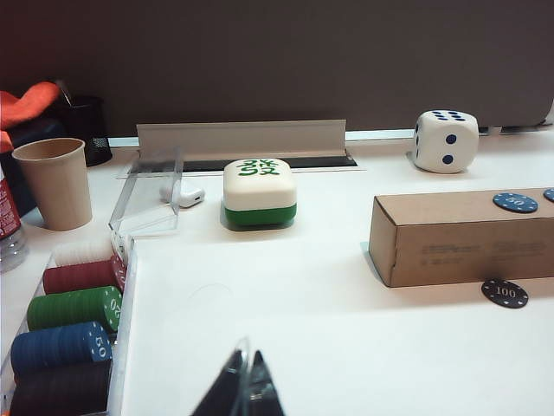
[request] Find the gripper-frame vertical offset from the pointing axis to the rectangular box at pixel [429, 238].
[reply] down by 116 millimetres
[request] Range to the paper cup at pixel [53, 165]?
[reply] 436 millimetres
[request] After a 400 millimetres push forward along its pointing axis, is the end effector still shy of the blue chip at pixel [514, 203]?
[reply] no
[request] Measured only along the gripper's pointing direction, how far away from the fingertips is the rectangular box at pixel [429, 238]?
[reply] 235 millimetres
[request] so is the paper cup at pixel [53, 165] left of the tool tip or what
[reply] yes
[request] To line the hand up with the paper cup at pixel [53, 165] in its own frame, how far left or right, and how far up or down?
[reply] left by 249 millimetres, down by 89 millimetres
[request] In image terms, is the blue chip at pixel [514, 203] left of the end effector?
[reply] no
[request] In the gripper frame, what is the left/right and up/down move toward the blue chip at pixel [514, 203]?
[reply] right by 226 millimetres, down by 99 millimetres
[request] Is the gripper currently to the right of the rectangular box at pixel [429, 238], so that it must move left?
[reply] no
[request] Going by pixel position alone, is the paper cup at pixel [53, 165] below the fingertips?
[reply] no
